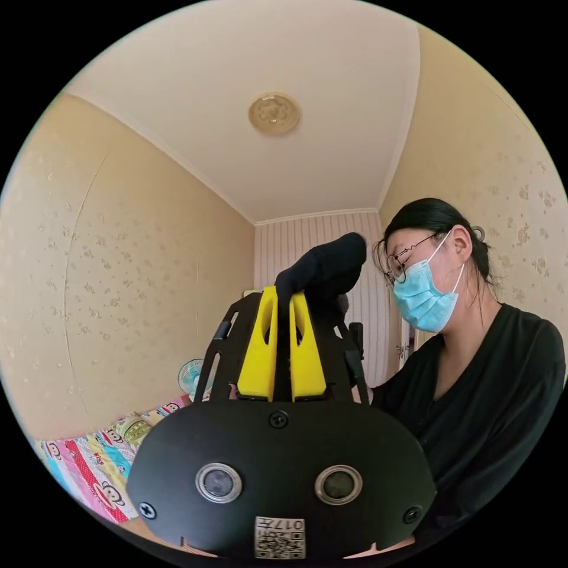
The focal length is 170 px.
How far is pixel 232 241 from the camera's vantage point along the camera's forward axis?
268.7cm

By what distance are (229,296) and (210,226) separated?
112.2cm

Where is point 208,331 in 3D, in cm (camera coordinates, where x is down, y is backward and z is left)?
(55.9, -211.4, 107.6)

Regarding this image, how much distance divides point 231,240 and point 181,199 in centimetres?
112.8

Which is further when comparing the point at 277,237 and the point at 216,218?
the point at 277,237

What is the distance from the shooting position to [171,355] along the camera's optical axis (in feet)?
4.956

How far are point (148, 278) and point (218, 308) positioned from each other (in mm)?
1161

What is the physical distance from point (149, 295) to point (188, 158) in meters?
1.742

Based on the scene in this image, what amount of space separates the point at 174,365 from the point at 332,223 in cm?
356.5

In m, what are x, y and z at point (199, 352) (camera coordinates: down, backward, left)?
(0.811, -1.906, 1.138)

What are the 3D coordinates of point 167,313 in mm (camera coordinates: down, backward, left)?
(246, -1518, 1281)

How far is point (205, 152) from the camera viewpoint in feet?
4.889

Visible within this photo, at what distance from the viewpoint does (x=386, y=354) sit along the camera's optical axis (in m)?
2.618

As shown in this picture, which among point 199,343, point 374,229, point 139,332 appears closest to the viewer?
point 139,332

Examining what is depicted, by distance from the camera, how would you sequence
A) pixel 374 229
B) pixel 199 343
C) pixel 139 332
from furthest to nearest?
1. pixel 374 229
2. pixel 199 343
3. pixel 139 332

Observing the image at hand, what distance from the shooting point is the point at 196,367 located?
4.703 ft

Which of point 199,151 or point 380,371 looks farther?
point 380,371

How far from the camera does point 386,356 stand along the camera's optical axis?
261.6 cm

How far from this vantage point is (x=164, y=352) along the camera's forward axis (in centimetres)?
142.0

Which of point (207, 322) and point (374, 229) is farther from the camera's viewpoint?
point (374, 229)

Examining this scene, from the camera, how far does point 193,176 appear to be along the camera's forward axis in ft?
5.777

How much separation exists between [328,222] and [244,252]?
180.5 cm

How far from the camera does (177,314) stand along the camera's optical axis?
1.642 meters
